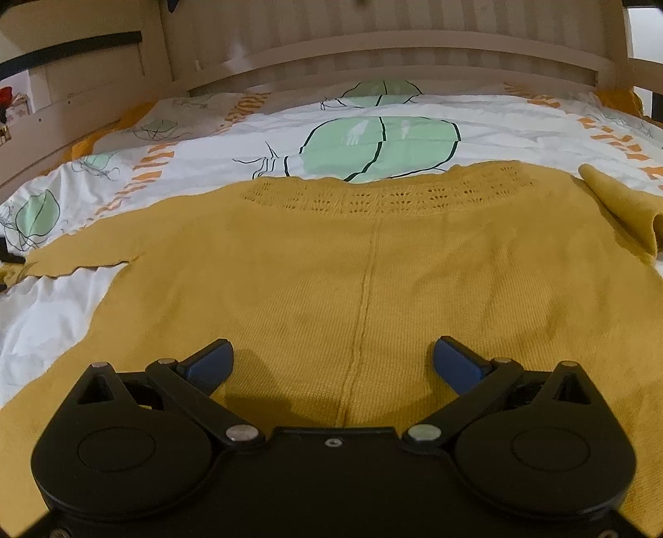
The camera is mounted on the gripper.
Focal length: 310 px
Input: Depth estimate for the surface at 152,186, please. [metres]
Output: 0.434
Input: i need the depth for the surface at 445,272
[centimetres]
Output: 16.0
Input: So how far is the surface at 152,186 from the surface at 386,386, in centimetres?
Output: 49.2
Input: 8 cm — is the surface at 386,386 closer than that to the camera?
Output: no
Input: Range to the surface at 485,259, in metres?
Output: 0.162
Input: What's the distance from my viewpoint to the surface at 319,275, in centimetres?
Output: 17.9
